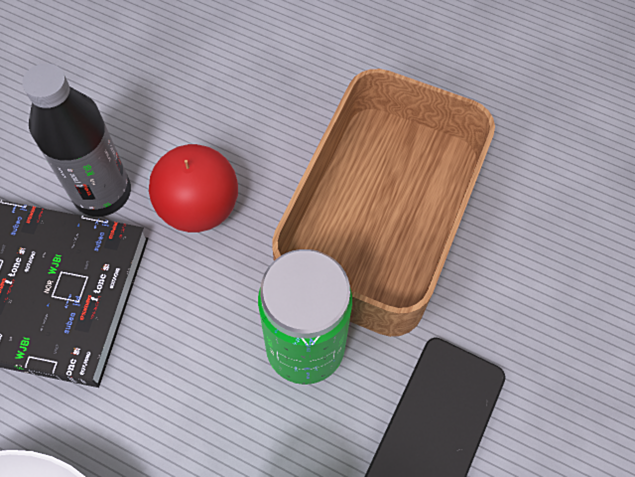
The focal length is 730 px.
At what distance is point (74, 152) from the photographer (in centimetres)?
56.5

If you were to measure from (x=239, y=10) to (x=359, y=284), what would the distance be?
0.332 meters

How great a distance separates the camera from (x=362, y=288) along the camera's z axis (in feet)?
2.071

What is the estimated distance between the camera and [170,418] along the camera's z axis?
585 millimetres

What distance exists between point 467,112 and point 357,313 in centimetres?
21.4

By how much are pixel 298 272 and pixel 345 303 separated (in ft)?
0.127

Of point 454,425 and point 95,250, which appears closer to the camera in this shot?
point 454,425

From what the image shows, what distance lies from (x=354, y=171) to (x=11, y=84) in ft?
1.153

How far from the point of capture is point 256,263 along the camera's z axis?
2.110ft

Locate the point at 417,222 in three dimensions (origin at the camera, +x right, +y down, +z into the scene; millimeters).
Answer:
(91, -15, 660)

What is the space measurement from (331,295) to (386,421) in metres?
0.154

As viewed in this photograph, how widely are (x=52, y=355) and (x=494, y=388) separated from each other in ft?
1.172

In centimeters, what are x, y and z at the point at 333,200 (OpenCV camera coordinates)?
(1.5, -3.5, 66.8)

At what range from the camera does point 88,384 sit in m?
0.588

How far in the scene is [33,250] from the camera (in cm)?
62.1

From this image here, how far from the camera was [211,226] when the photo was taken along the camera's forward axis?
2.047ft

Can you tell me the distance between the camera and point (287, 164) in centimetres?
68.7

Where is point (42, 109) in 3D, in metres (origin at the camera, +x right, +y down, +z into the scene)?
(-0.202, -0.094, 0.536)

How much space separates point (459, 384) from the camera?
1.941 ft
